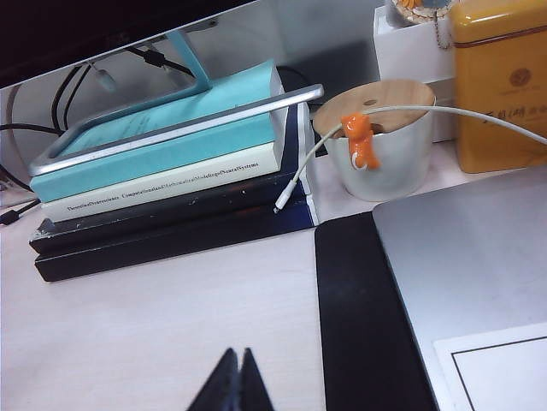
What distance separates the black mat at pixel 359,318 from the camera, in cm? Close to 26.4 cm.
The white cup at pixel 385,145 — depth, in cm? The white cup at pixel 385,145 sits about 31.7 cm away.
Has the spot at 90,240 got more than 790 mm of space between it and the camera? no
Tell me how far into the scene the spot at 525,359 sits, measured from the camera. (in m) Close to 0.193 m.
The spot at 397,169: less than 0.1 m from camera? no
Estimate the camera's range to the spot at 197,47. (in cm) Close to 55.0 cm.
